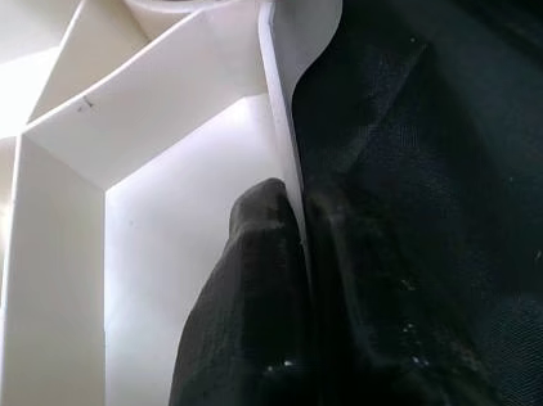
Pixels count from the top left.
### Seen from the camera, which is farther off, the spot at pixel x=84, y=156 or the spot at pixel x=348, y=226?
The spot at pixel x=84, y=156

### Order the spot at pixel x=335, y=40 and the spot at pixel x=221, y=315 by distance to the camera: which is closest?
The spot at pixel x=221, y=315

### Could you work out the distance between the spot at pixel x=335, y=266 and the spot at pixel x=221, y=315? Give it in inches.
0.6 inches

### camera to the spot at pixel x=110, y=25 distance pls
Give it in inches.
5.1 inches

